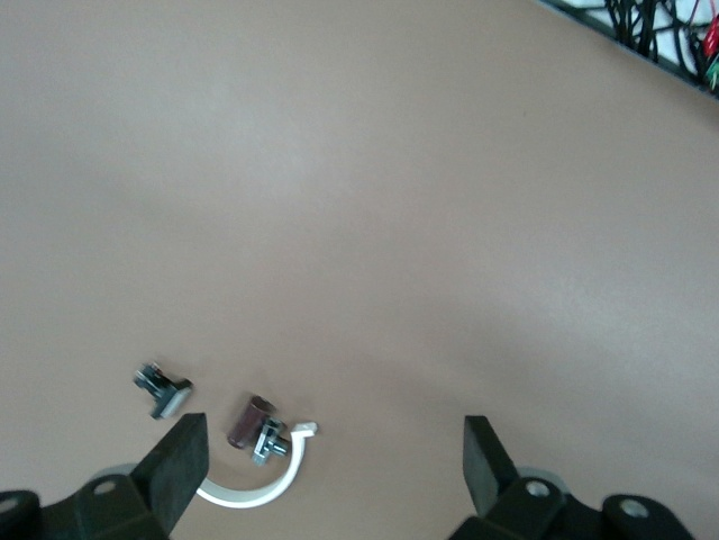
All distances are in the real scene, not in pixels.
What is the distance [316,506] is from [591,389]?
0.382 metres

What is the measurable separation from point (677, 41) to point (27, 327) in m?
0.840

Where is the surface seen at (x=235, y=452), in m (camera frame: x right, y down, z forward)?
(-0.165, 0.230, 0.561)

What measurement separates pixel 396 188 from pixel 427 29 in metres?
0.185

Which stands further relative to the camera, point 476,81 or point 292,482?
point 292,482

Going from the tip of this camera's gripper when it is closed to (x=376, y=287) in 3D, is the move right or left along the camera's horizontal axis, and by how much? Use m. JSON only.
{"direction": "right", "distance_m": 0.027}

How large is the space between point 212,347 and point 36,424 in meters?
0.260

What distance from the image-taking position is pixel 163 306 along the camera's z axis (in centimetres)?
54.4

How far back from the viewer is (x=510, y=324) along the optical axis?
1.753ft

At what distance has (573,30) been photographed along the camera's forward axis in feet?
1.626

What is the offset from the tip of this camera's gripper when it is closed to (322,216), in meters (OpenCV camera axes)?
(-0.038, -0.133, 0.363)

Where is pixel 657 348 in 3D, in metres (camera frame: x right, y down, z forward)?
(0.363, 0.090, 0.532)

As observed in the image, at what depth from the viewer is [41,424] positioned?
0.564 m

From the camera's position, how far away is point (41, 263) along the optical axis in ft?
1.782

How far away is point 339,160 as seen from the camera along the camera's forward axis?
520mm

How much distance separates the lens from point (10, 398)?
0.562m

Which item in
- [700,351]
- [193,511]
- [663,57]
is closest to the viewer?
[663,57]

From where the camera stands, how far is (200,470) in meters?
0.147

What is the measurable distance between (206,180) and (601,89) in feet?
1.573

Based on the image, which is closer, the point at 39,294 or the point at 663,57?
the point at 663,57

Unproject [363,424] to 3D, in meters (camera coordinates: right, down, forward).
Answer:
(0.000, 0.190, 0.552)

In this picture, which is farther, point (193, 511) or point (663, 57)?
point (193, 511)

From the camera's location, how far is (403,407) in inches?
21.60

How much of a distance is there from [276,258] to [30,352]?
0.344 meters

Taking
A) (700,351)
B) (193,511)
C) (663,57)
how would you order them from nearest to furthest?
1. (663,57)
2. (700,351)
3. (193,511)

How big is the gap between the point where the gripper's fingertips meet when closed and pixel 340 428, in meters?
0.412

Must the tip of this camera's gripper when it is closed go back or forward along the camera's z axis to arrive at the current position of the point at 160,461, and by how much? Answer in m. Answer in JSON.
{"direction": "back", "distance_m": 0.045}
